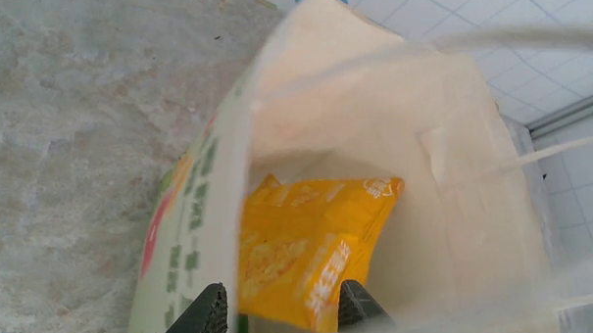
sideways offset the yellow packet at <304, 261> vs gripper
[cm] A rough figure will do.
1 cm to the right to line up with the yellow packet at <304, 261>.
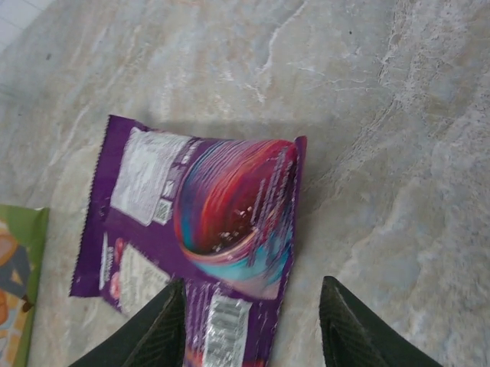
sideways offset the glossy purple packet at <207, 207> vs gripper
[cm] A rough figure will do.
2 cm to the left to line up with the glossy purple packet at <207, 207>.
